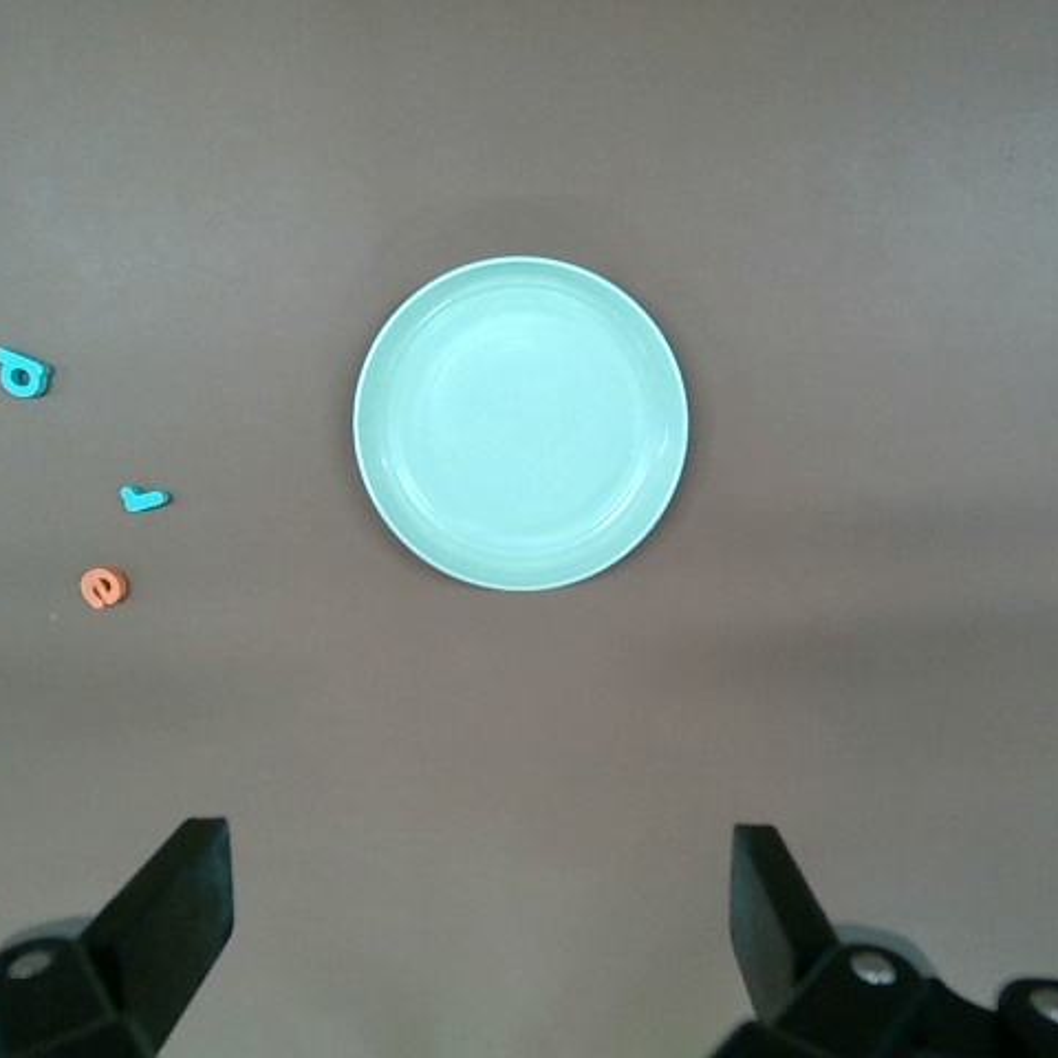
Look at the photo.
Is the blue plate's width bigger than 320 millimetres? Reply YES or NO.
NO
